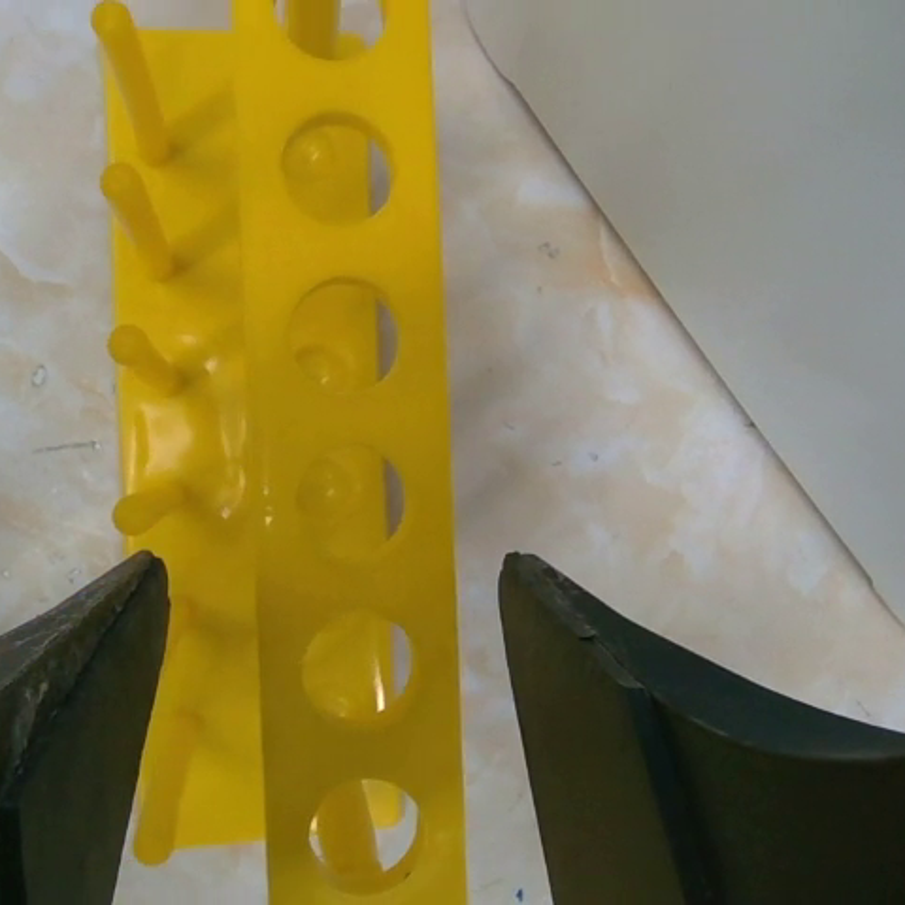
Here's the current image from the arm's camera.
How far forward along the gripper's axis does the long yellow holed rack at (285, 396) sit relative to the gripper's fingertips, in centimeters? 2.7
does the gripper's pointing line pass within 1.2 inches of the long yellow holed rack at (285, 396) Yes.
